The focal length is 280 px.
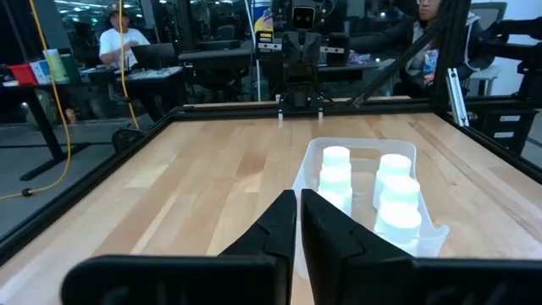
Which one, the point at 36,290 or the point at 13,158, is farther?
the point at 13,158

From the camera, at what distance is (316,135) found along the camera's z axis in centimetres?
62.1

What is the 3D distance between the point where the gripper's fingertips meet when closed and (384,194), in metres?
0.192

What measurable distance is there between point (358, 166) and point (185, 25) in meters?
0.993

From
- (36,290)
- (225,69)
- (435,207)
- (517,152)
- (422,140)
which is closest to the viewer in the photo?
(36,290)

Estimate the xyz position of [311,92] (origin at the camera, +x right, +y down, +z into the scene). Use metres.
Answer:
(0.103, -0.171, 0.752)

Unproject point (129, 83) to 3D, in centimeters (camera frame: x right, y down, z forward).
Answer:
(-107.3, -53.6, 203.5)

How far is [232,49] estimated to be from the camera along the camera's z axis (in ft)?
3.687

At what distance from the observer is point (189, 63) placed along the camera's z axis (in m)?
1.121

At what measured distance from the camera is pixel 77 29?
3.158m

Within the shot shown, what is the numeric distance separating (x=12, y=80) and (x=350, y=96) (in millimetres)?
2739

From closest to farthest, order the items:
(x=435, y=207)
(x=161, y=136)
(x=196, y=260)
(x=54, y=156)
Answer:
(x=196, y=260), (x=435, y=207), (x=161, y=136), (x=54, y=156)

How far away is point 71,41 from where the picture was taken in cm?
314.2

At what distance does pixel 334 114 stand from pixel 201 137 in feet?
1.161

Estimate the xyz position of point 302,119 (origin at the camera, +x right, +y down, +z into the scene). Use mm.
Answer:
(77, -96, 729)

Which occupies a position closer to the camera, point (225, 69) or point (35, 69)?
point (225, 69)

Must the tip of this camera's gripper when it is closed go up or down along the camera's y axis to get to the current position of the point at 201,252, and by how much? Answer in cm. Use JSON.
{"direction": "down", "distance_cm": 9.5}

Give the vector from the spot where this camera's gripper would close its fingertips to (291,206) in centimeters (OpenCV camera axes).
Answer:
(-0.4, -0.3, -2.1)

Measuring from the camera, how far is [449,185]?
0.406 metres

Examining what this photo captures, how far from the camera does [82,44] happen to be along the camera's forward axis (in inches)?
125.93

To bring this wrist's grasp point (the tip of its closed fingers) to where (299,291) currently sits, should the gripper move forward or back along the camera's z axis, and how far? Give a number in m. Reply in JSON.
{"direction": "forward", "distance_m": 0.156}

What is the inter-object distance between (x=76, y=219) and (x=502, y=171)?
25.91 inches

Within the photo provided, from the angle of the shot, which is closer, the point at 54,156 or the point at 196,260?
the point at 196,260

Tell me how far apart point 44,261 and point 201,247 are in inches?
7.35

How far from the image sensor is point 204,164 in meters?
0.528

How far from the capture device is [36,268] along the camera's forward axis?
1.028 ft

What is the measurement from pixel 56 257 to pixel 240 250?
0.381m
